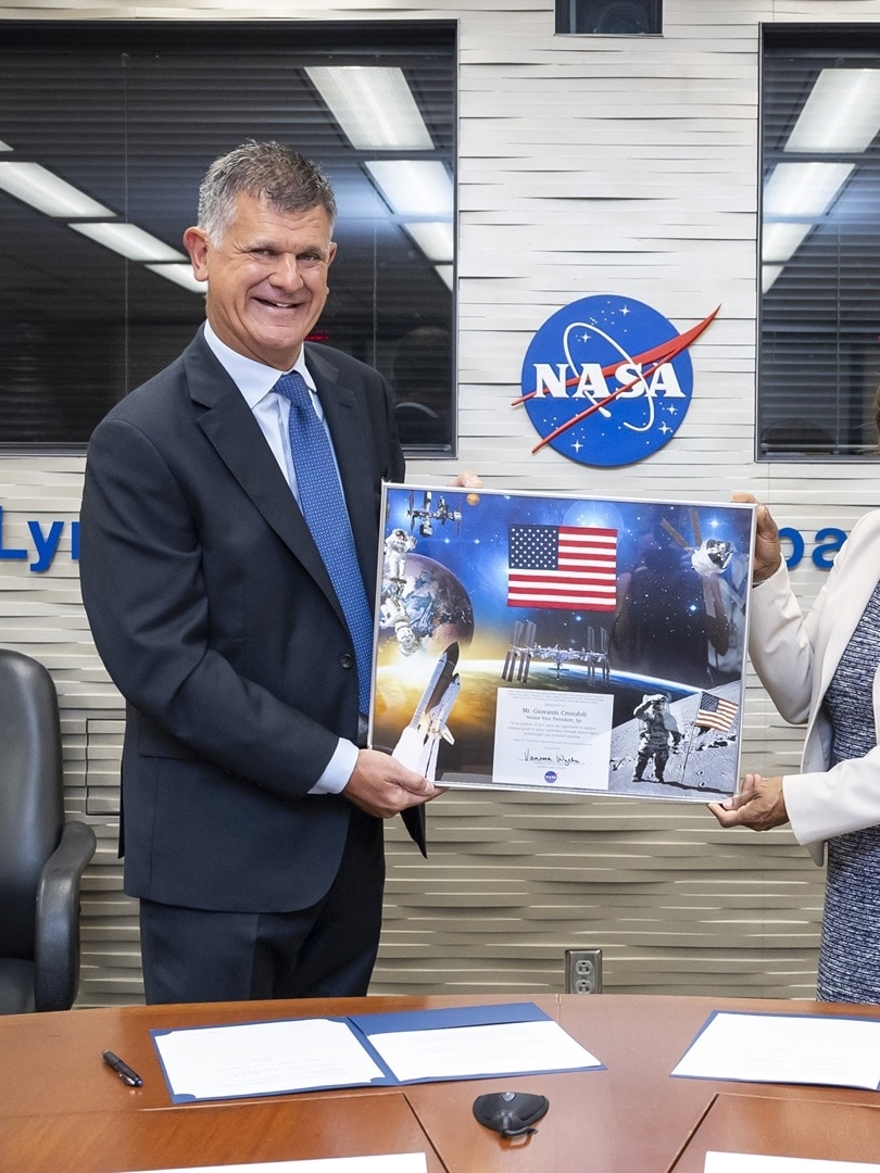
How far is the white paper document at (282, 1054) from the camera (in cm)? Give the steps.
Edges: (163, 1070), (367, 1051)
Real size ≈ 27.8 cm
Size in pixels = √((367 - 163)² + (1070 - 1051)²) = 205 px
Focal length ≈ 1360 px
Depth = focal length · real size / size in pixels = 1360 · 27.8 / 205 = 184.4 cm
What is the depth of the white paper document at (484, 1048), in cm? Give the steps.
Edges: (368, 1036), (601, 1066)
Real size ≈ 32.5 cm
Size in pixels = √((601 - 368)² + (1066 - 1036)²) = 235 px
Depth = focal length · real size / size in pixels = 1360 · 32.5 / 235 = 188.1 cm
